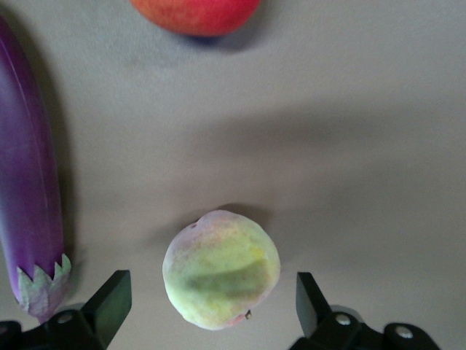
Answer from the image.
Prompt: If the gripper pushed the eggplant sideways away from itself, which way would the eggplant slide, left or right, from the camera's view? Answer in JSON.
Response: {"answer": "left"}

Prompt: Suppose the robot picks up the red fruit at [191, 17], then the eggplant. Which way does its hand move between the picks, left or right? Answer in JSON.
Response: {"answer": "left"}

